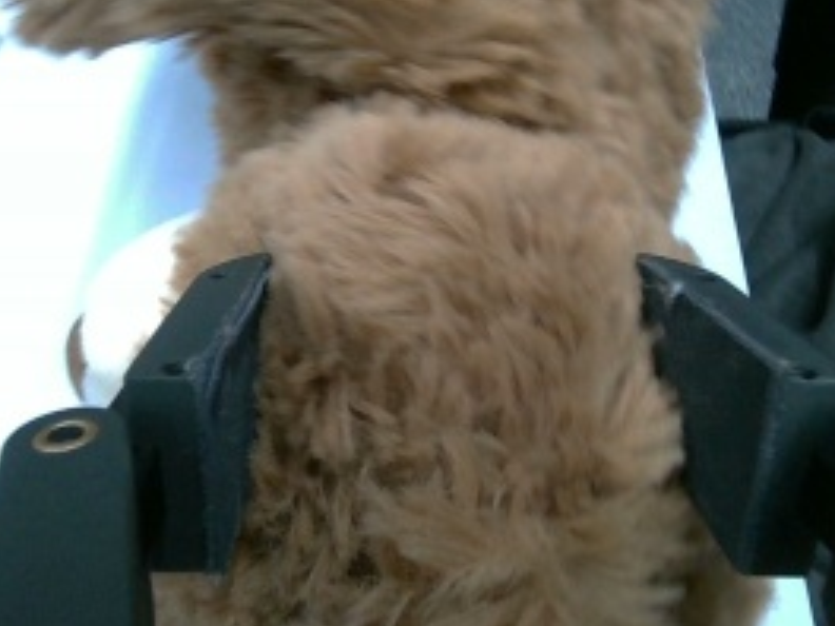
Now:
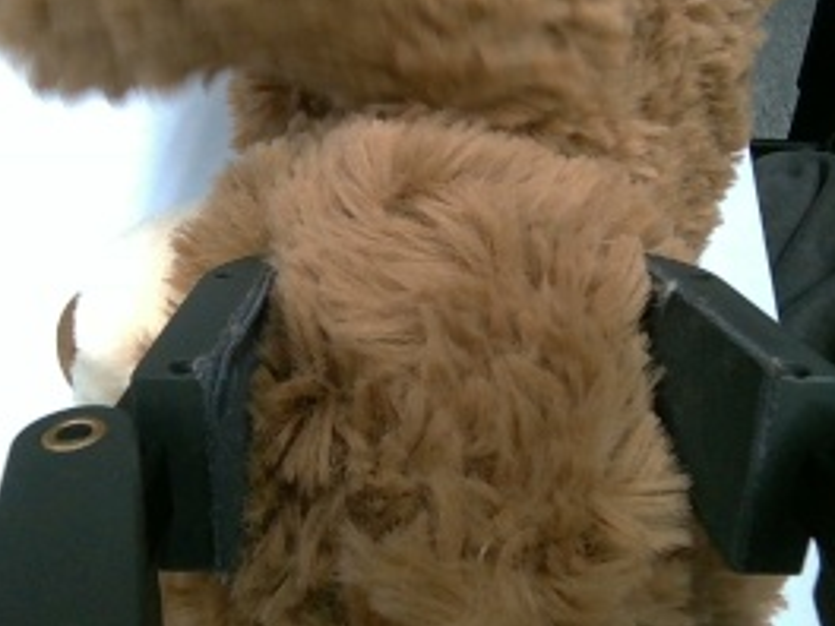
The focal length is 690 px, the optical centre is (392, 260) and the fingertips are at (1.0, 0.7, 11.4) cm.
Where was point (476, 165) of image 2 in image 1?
[459, 148]
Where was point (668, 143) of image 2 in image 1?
[629, 121]
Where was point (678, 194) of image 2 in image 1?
[644, 162]
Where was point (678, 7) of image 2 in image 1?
out of view
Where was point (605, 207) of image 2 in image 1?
[580, 178]
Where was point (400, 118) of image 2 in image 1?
[384, 112]
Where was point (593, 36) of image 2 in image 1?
[550, 0]
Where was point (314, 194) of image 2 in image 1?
[306, 183]
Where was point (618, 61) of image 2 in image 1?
[575, 28]
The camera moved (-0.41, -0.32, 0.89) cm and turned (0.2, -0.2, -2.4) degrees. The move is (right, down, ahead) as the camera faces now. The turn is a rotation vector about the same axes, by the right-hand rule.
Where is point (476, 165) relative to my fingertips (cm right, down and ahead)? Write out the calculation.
Same point in image 1: (459, 148)
Lens distortion: small
Without the rotation = (459, 148) rotated by (-0.2, 0.2, 2.4) degrees = (466, 153)
Disparity in y = 153 - 165 = -12 px
Pixels from centre = 153 - 260 = -107 px
Depth = (focal length · move down - pixels from centre · move ahead) / disparity = (690 · (-0.32) - (-107) · 0.89) / (-12) = (-220.8 - (-95.23)) / (-12) = -125.57 / (-12) = 10.5 cm
Right of the camera = (x - centre x) · depth / focal length = (476 - 392) · 10.5 / 690 = 1.3 cm
Down from the camera = (y - centre y) · depth / focal length = (165 - 260) · 10.5 / 690 = -1.4 cm
Offset = (right, down, depth) - fingertips = (1.3, -1.4, 10.5) - (1.0, 0.7, 11.4) = (0.3, -2.1, -0.9) cm
Between the fingers? no
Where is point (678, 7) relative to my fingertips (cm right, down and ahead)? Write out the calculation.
Same point in image 1: out of view, so can't triangulate
Estimated depth ≈ 14.2 cm
Right of the camera = (x - centre x) · depth / focal length = (678 - 392) · 14.2 / 690 = 5.9 cm
Down from the camera = (y - centre y) · depth / focal length = (7 - 260) · 14.2 / 690 = -5.2 cm
Offset = (right, down, depth) - fingertips = (5.9, -5.2, 14.2) - (1.0, 0.7, 11.4) = (4.9, -5.9, 2.8) cm
Between the fingers? no
